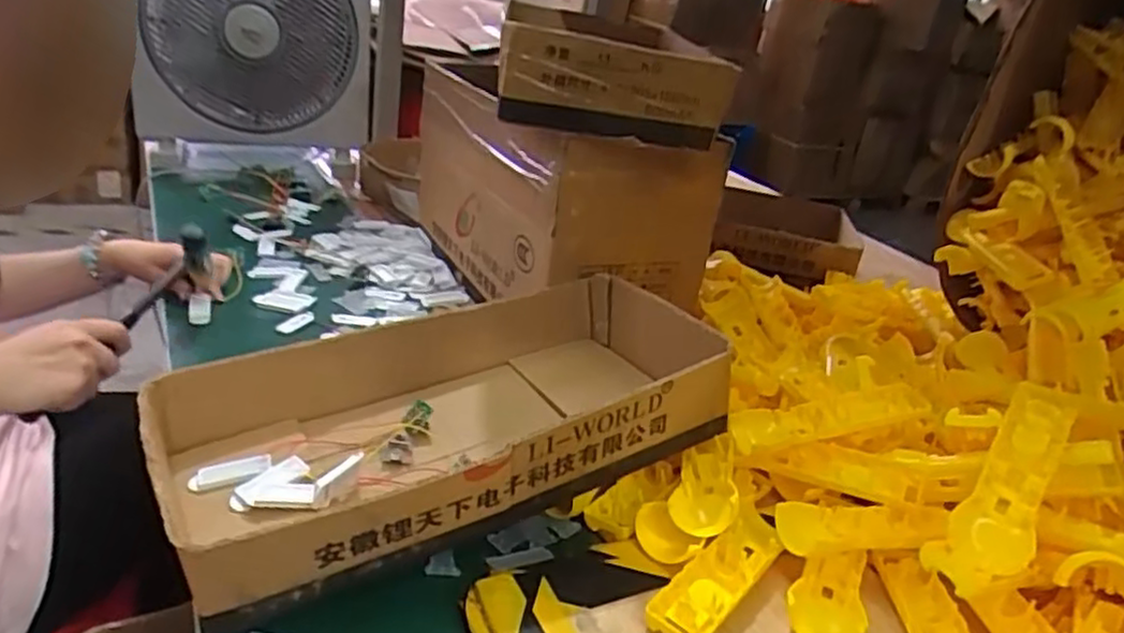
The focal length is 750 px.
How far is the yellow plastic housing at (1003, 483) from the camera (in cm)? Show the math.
Edge pixels: (1069, 403), (956, 591)
Real span ≈ 15.6 cm
Span in pixels = sqrt((1069 - 956)^2 + (591 - 403)^2) = 219 px
Depth = focal length * real span / span in pixels = 750 * 15.6 / 219 = 53.4 cm
